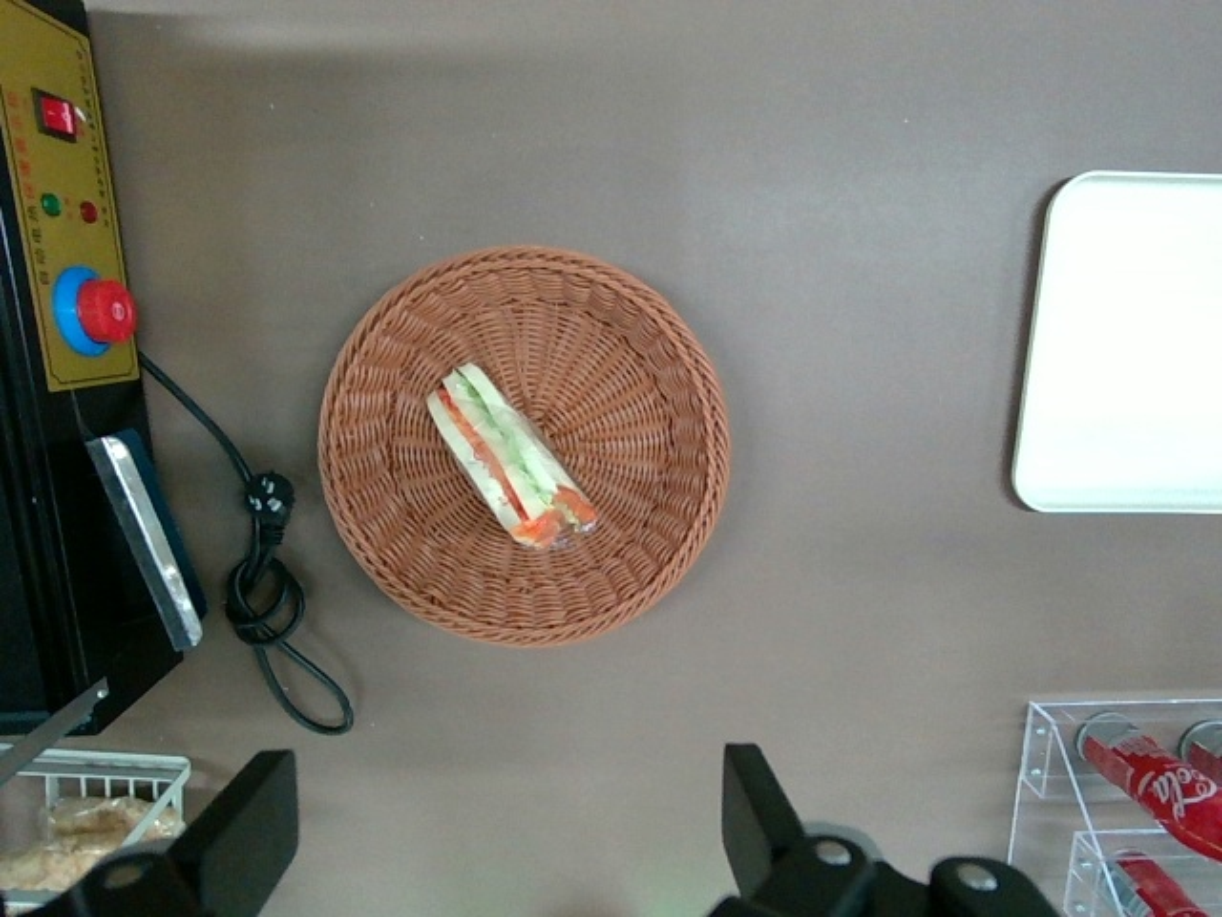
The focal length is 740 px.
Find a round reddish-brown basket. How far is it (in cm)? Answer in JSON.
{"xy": [631, 362], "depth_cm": 56.6}
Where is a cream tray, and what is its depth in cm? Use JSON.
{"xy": [1125, 346], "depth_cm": 58.8}
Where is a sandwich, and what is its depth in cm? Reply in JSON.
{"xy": [508, 455], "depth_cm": 49.4}
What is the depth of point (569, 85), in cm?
53.5
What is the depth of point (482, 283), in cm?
53.2
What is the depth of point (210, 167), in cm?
53.5
